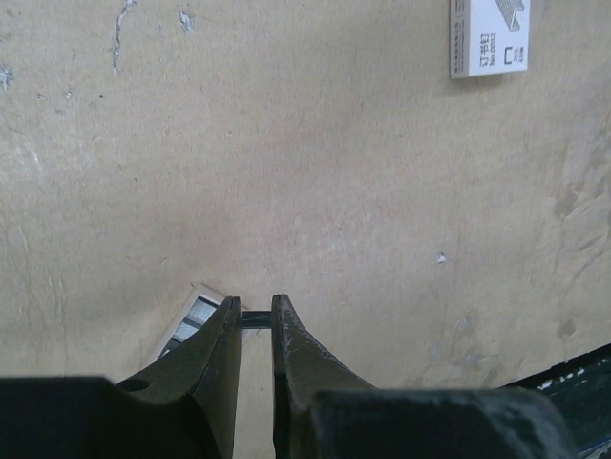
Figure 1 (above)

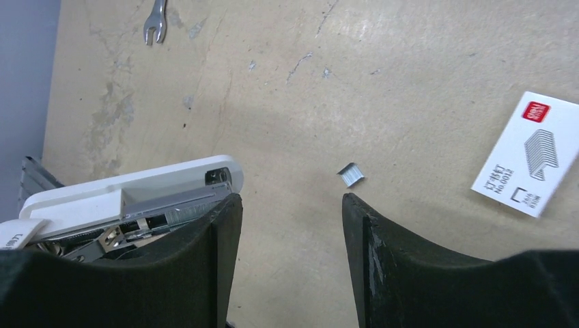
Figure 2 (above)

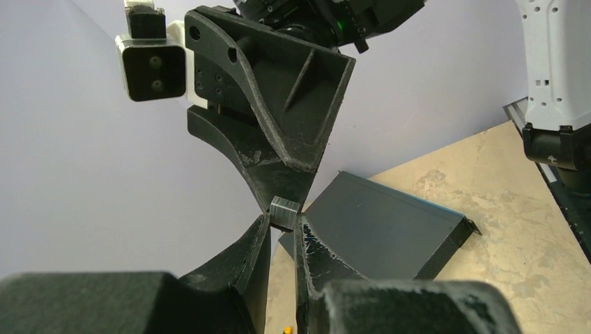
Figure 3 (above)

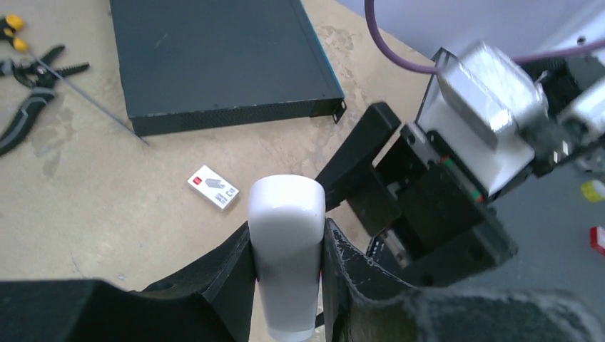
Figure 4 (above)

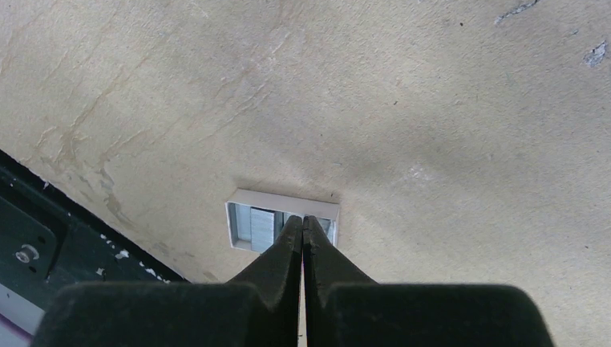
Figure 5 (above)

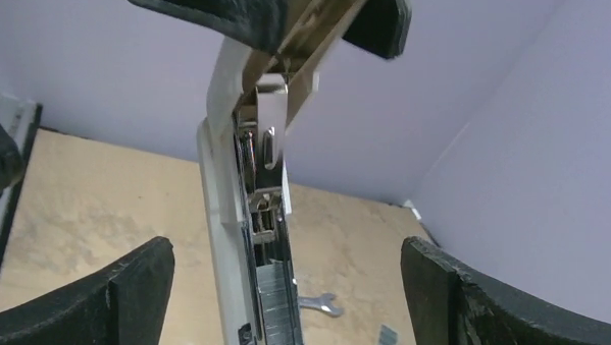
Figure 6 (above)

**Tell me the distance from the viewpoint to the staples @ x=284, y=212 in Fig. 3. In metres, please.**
About 0.140 m.

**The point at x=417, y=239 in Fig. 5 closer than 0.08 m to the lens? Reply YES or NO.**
NO.

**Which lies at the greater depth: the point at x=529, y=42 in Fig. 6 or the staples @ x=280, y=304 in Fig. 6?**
The point at x=529, y=42 in Fig. 6.

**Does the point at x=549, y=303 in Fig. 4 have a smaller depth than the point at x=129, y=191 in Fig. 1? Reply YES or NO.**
YES.

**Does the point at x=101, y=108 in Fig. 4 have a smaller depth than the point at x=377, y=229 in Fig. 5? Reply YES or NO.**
NO.

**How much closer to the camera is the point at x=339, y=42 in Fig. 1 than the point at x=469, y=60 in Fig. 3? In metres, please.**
0.471 m.

